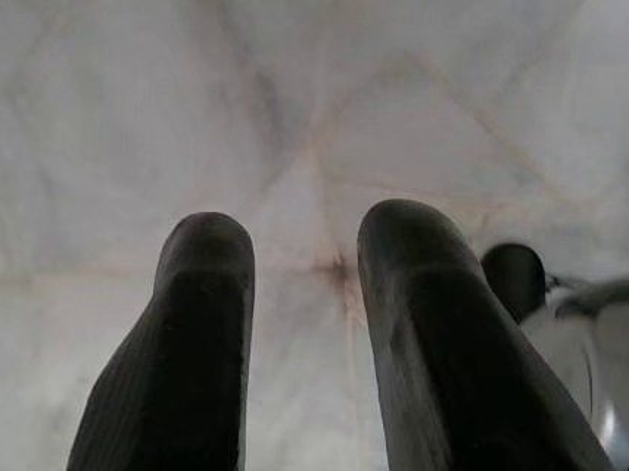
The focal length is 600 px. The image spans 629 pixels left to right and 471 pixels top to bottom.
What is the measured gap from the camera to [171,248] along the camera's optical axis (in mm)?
93

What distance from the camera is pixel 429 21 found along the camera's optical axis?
2.045 feet

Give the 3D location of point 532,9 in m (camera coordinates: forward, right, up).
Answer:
(0.620, 0.225, 0.235)

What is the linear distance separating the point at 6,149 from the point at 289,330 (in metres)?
0.385

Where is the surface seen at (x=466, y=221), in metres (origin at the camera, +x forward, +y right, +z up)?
(0.631, 0.157, 0.015)

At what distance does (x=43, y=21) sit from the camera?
0.640 m

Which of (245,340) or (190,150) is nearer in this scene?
(245,340)

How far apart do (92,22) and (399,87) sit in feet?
1.148

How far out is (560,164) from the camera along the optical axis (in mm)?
626

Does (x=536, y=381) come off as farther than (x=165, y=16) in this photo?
No

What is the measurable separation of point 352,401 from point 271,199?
23.4 centimetres

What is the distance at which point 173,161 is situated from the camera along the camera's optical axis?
25.32 inches

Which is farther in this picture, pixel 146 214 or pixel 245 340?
pixel 146 214

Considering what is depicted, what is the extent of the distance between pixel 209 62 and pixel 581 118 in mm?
394

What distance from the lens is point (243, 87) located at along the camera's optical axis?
634mm

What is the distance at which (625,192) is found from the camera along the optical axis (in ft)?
2.051

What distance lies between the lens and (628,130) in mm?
622

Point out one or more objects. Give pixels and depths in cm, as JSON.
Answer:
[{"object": "floor", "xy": [12, 80], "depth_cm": 64.6}]
